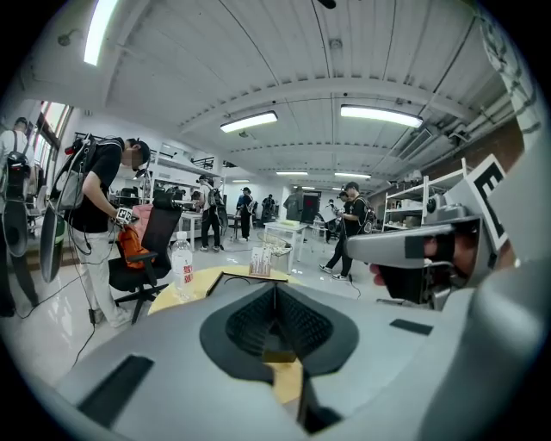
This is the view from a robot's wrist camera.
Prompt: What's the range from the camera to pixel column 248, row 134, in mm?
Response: 2498 millimetres

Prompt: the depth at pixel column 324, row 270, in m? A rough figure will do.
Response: 2.36 metres

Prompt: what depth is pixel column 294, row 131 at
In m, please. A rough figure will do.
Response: 2.69 metres

